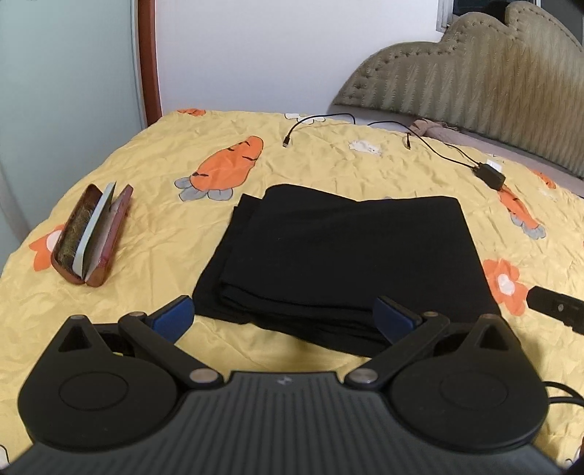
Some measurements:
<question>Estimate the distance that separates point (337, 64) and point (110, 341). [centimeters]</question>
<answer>109.1 cm</answer>
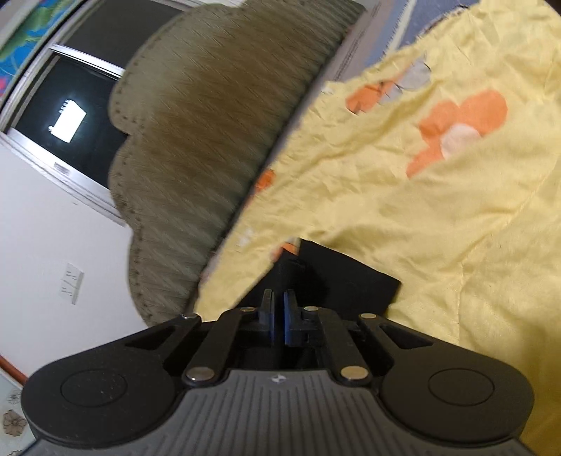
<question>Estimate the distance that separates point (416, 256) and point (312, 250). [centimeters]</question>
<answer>8.4 cm</answer>
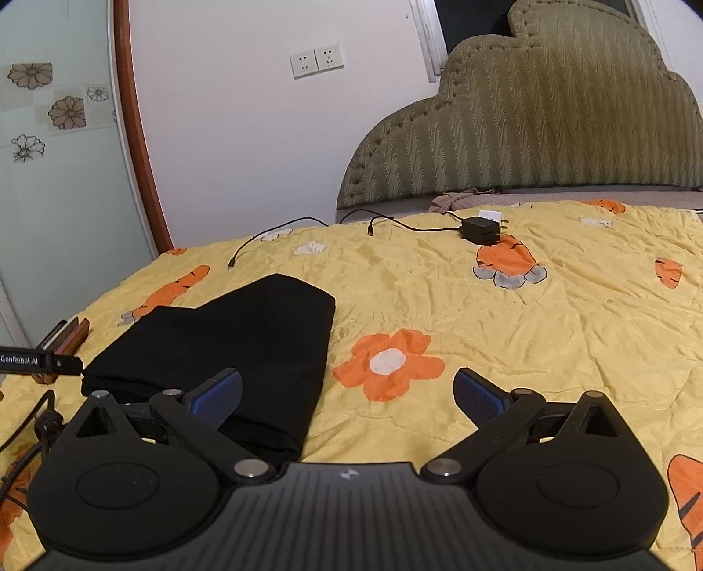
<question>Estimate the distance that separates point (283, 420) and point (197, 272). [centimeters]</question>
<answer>51.7 cm</answer>
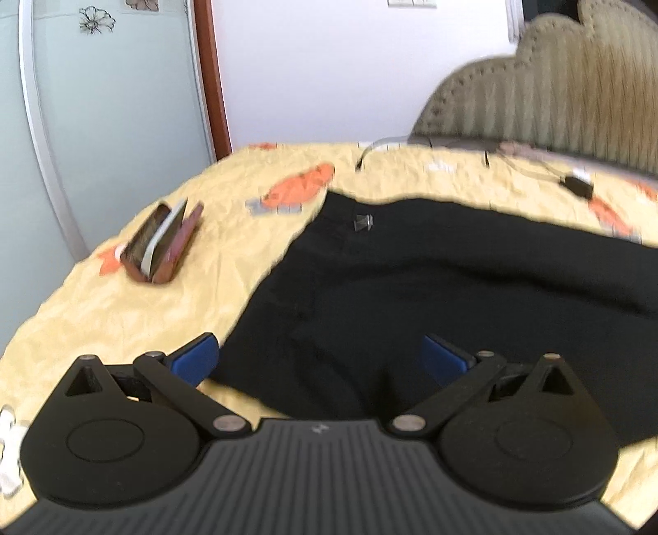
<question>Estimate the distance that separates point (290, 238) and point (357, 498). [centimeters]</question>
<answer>34.1 cm</answer>
